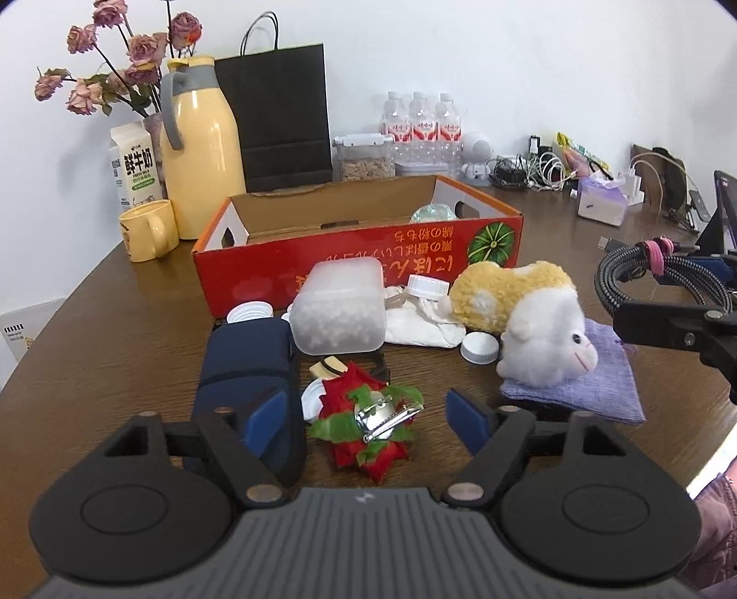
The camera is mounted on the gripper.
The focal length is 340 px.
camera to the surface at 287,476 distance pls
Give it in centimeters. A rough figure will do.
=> 16 centimetres
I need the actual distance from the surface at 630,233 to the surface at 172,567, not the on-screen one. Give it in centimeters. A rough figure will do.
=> 74 centimetres
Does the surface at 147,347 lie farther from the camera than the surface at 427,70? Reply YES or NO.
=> NO
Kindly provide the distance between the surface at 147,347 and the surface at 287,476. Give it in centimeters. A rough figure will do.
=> 21 centimetres
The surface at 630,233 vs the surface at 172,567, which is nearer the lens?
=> the surface at 172,567
